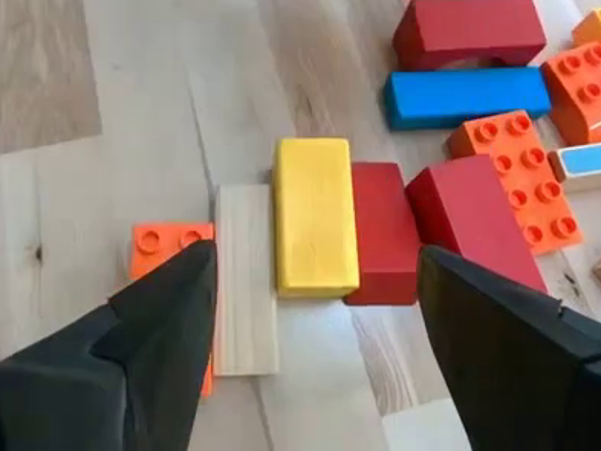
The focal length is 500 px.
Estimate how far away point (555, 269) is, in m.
0.221
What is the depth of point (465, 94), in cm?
23.1
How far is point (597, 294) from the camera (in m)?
0.219
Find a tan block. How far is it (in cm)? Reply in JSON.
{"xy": [245, 275], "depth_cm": 19.6}
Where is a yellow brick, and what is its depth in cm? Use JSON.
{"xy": [314, 213], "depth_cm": 19.1}
